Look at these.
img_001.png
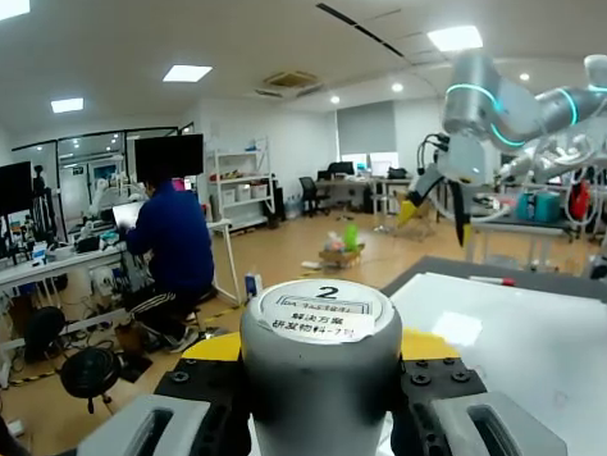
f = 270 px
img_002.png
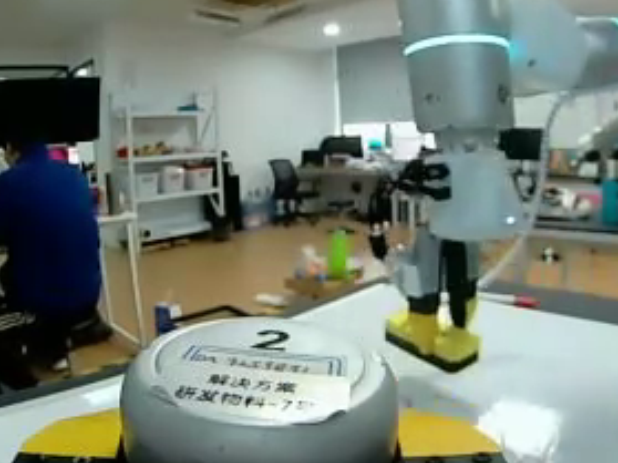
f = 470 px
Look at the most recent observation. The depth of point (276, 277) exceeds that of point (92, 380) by 10 ft.
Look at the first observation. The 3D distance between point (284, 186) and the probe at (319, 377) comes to 19 ft.
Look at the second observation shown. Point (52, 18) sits 13 ft from the camera.
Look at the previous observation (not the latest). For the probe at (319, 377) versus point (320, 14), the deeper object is point (320, 14).
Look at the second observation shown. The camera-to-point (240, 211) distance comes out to 19 ft.
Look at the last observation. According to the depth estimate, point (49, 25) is 14 ft from the camera.
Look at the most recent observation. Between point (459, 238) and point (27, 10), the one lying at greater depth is point (27, 10).
